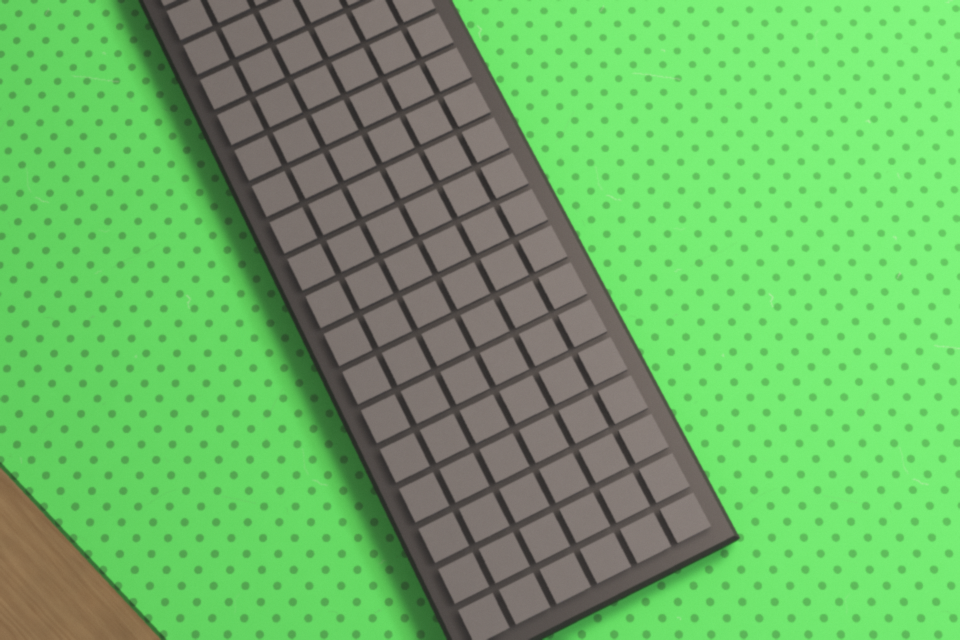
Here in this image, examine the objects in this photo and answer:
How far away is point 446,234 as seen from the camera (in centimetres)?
75.8

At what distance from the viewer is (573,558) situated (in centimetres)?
72.0

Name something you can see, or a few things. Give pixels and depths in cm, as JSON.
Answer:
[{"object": "keyboard", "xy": [445, 307], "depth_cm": 74.9}]

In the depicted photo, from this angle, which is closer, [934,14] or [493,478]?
[493,478]

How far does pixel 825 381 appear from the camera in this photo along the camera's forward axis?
2.478 ft

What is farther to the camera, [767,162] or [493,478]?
[767,162]

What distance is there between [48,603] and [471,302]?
2.696ft

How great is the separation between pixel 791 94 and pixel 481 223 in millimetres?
159

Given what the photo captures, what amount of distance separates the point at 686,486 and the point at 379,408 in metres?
0.135

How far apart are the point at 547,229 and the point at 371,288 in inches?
3.22

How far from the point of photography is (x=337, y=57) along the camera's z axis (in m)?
0.783

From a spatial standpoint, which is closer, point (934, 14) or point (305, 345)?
point (305, 345)

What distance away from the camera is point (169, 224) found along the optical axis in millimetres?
779

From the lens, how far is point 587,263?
756 millimetres

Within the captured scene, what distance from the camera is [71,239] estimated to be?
30.61 inches

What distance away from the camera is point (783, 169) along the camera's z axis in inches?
30.74

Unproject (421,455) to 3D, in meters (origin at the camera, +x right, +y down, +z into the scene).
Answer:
(-0.025, 0.058, 0.732)

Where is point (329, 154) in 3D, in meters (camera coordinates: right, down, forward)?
(-0.068, -0.074, 0.771)
